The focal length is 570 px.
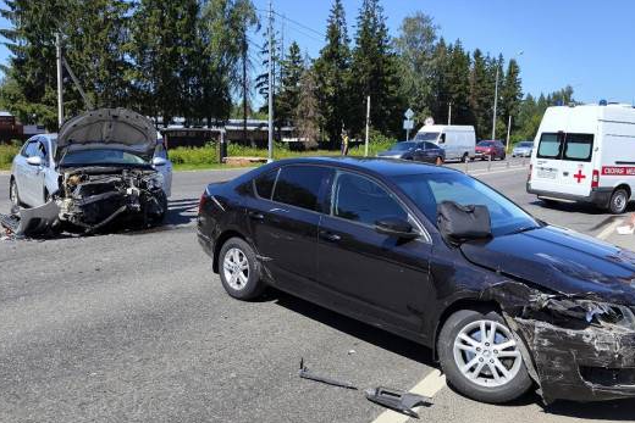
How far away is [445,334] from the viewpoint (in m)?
4.01

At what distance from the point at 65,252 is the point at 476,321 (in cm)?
637

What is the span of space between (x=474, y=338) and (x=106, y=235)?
23.8ft

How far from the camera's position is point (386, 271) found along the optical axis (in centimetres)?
438

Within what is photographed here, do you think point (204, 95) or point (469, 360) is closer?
point (469, 360)

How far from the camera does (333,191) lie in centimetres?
503

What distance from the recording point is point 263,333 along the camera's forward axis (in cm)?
505

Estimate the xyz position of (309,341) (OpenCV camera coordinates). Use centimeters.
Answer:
(-7, 111, 487)

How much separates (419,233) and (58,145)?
729 centimetres

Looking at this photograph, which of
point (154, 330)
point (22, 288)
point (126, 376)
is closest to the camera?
point (126, 376)

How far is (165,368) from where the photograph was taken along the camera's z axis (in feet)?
14.0

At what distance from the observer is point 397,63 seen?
7262 centimetres

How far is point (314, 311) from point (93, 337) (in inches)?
80.7

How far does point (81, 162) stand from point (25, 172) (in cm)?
237

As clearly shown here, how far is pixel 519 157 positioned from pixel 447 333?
57707 mm

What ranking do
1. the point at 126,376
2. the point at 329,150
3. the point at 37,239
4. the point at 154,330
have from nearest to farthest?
the point at 126,376 < the point at 154,330 < the point at 37,239 < the point at 329,150

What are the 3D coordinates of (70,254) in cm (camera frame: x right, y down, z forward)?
(-351, 61, 810)

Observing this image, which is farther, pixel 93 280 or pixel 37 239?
pixel 37 239

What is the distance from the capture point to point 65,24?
46970mm

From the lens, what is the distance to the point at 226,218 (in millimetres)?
6027

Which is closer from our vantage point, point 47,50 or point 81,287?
point 81,287

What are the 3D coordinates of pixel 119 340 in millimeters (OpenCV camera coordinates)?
(-1659, 1082, 4790)

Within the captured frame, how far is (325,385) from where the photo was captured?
406 cm
